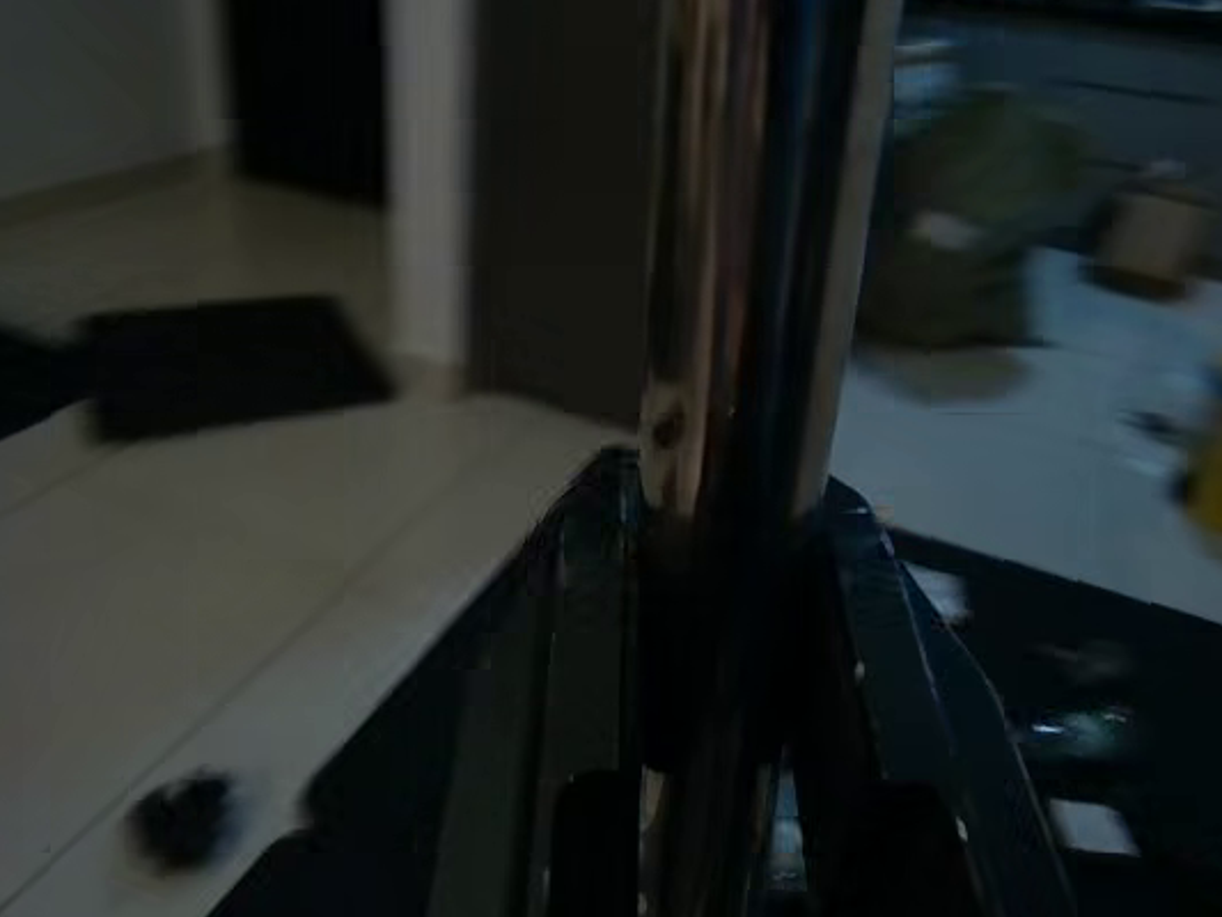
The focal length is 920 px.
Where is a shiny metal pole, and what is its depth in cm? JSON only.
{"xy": [808, 113], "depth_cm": 6.5}
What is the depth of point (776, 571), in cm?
7.8
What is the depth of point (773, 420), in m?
0.074
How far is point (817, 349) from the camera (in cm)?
7.3
